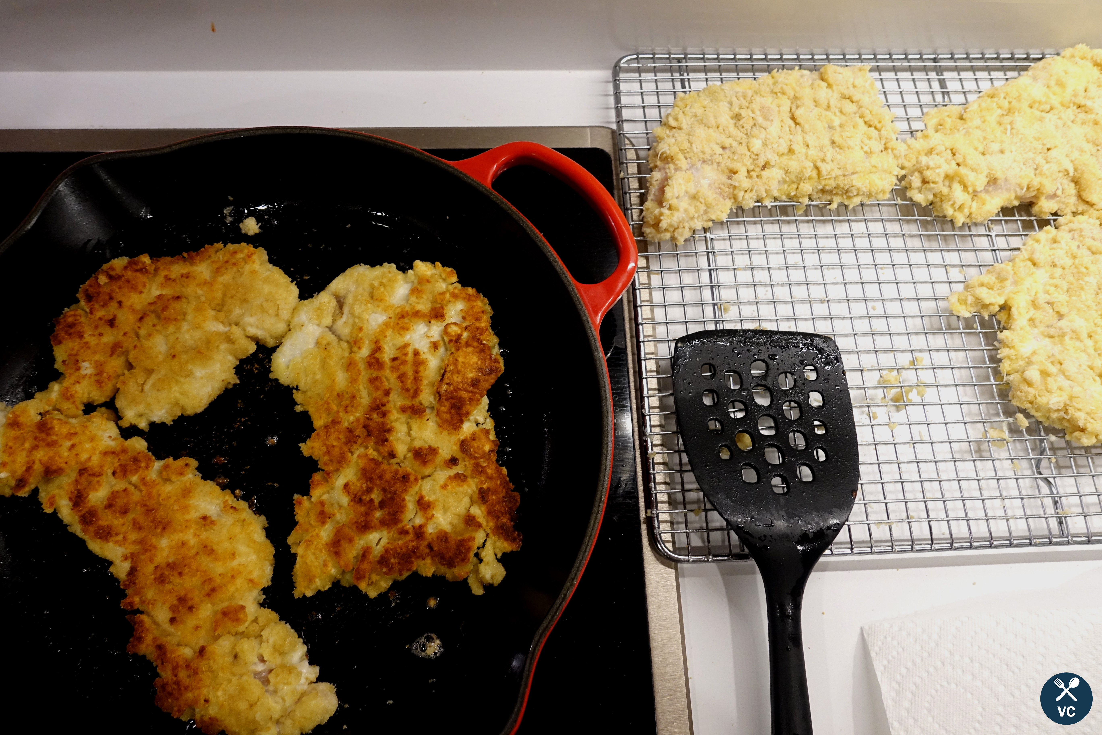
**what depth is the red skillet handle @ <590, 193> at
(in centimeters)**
35.1

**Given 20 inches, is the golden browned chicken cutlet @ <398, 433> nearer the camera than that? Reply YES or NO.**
YES

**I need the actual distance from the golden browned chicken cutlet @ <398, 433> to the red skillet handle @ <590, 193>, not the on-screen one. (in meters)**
0.140

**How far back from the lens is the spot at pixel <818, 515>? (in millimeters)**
326

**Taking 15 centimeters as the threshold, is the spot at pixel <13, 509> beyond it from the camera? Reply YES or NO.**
YES

